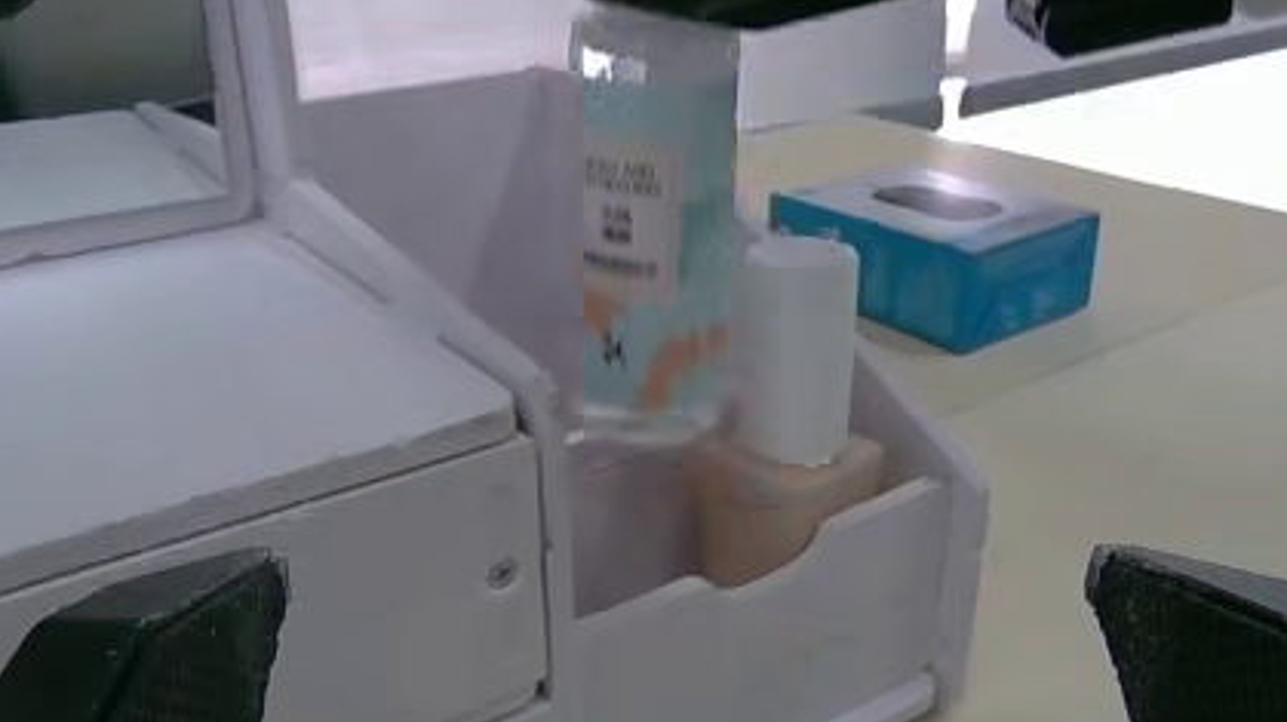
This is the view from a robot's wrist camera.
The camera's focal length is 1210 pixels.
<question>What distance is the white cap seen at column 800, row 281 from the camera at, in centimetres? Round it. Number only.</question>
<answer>26</answer>
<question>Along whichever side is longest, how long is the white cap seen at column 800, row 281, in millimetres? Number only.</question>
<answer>49</answer>
